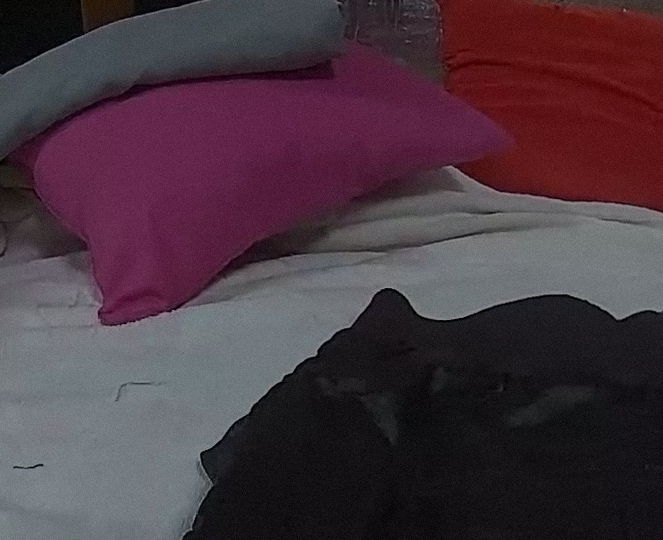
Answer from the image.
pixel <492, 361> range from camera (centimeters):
33.0
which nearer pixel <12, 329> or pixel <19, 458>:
pixel <19, 458>
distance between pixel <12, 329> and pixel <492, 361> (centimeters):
34.0
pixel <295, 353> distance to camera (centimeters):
40.3
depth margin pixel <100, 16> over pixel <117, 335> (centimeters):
43.9
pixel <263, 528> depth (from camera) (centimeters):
19.7
